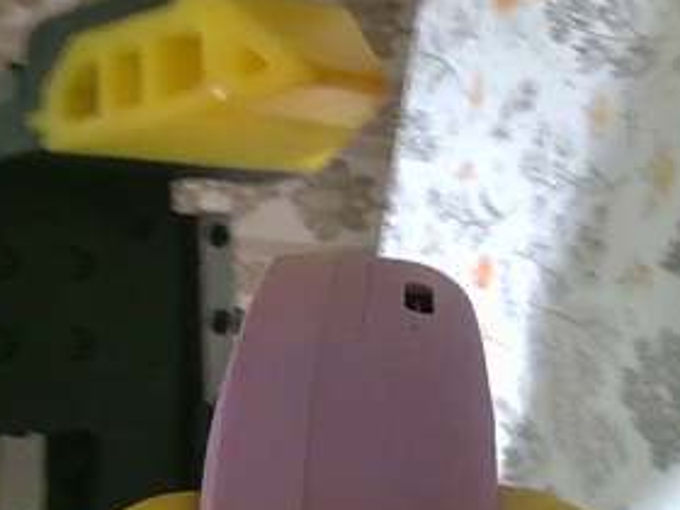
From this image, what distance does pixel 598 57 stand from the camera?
424mm

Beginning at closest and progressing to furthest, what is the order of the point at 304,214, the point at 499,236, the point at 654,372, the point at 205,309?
the point at 205,309 → the point at 654,372 → the point at 499,236 → the point at 304,214

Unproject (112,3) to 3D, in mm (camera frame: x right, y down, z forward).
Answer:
(-39, -43, 160)

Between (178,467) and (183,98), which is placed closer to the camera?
(183,98)

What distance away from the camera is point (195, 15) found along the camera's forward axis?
0.489 feet

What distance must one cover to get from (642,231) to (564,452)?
111 millimetres

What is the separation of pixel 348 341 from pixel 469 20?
0.51m

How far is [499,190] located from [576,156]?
83 mm

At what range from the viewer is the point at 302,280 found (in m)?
0.10

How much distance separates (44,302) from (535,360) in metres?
0.32

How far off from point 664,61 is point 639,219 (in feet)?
0.21

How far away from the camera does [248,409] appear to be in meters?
0.09

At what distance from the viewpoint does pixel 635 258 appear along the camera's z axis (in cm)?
38.7

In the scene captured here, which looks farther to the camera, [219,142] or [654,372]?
[654,372]

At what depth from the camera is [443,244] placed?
1.928 feet

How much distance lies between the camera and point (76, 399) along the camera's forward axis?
0.19m

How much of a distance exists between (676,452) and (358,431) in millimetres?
301

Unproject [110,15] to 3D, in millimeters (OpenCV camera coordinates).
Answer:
(-40, -41, 161)

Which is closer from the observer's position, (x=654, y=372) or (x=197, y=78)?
(x=197, y=78)

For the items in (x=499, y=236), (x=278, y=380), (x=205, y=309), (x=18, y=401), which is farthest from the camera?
(x=499, y=236)

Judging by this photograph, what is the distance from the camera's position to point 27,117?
0.17 metres

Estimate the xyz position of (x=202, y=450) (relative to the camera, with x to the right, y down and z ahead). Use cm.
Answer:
(-2.8, 4.0, 19.9)

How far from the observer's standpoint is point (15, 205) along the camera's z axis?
7.54 inches
